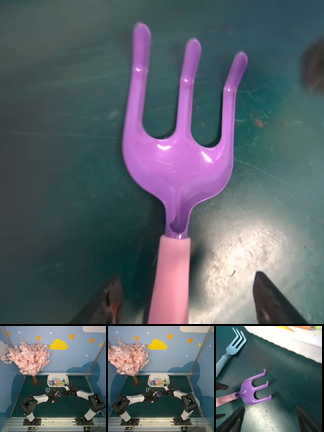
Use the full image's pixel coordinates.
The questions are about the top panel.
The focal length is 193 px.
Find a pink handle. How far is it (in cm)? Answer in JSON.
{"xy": [171, 277], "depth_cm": 10.4}
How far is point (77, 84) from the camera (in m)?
0.12
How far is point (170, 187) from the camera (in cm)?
11.7
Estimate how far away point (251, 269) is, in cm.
12.6
